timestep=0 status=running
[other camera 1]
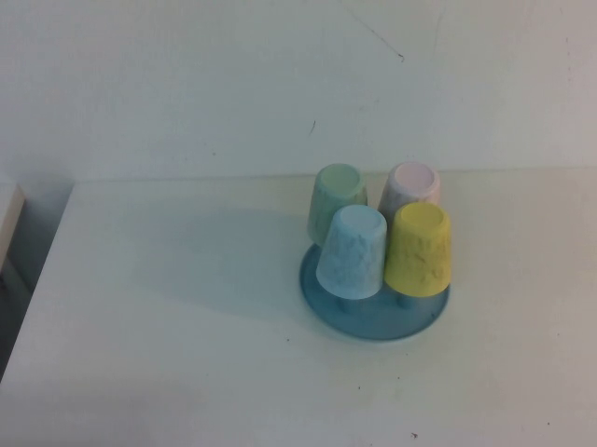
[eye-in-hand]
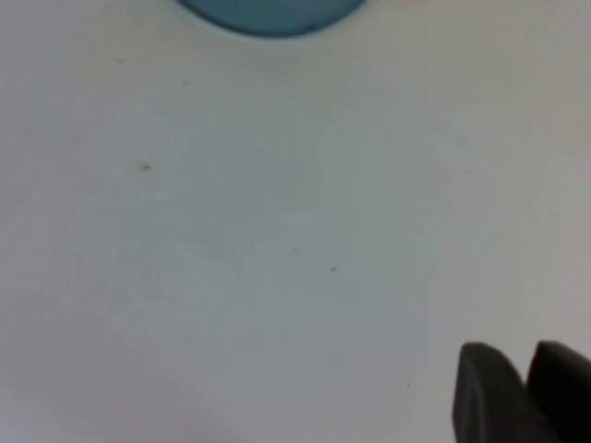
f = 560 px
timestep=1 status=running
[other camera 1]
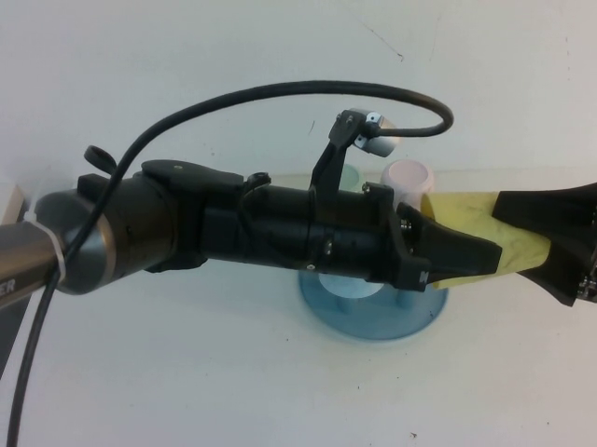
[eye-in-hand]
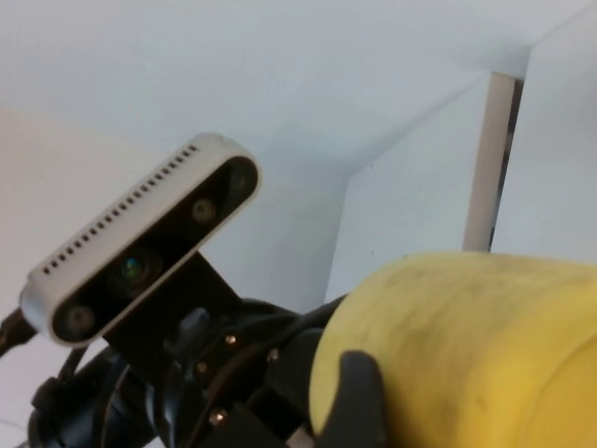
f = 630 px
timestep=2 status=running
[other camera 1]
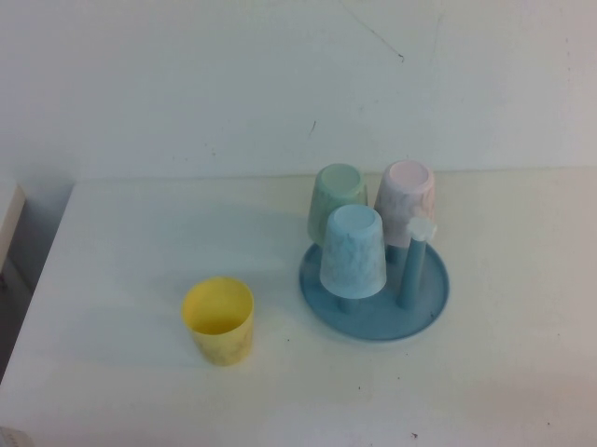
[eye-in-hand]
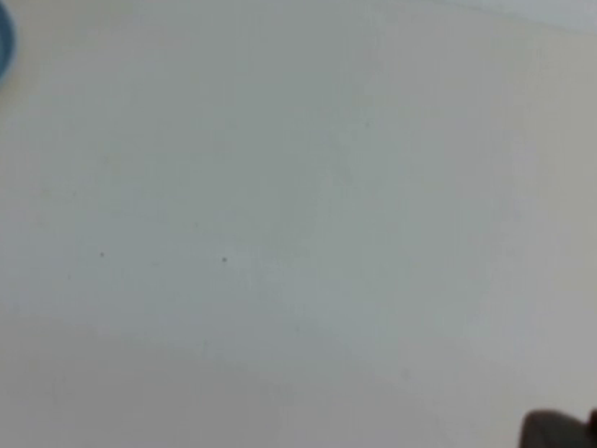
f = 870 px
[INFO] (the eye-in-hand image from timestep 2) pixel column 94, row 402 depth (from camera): 28.2 cm
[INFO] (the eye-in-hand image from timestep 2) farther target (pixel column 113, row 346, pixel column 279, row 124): Pixel column 279, row 124
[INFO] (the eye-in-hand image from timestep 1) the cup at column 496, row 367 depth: 8.9 cm
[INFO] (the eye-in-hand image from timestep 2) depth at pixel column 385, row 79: 47.3 cm
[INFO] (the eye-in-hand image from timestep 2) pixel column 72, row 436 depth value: 27.1 cm
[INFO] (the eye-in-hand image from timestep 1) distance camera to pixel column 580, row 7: 62.8 cm
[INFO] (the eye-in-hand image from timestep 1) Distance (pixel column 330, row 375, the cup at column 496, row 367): 4.8 cm
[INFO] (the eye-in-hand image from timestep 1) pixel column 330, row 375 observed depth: 13.0 cm
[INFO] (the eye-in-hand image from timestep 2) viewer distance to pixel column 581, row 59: 53.6 cm
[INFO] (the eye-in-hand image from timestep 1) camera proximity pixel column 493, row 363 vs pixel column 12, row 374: Pixel column 493, row 363
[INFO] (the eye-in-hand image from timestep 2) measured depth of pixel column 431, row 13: 54.0 cm
